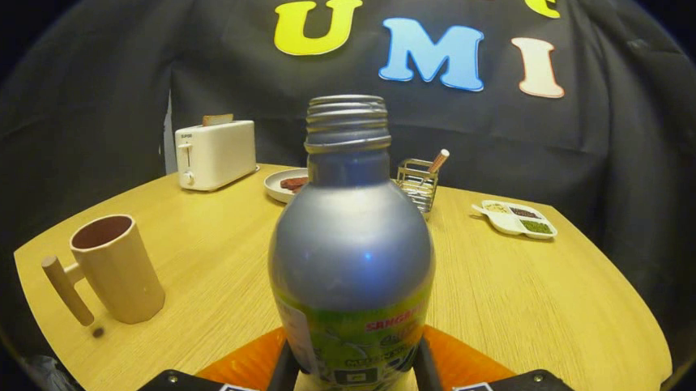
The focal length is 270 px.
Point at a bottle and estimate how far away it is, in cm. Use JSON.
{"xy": [350, 243], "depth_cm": 7.3}
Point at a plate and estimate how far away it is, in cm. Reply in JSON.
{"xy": [282, 194], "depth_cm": 47.9}
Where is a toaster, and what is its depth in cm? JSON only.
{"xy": [213, 146], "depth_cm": 51.7}
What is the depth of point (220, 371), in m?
0.08
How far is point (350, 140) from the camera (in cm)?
7.4
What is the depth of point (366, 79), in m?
0.70
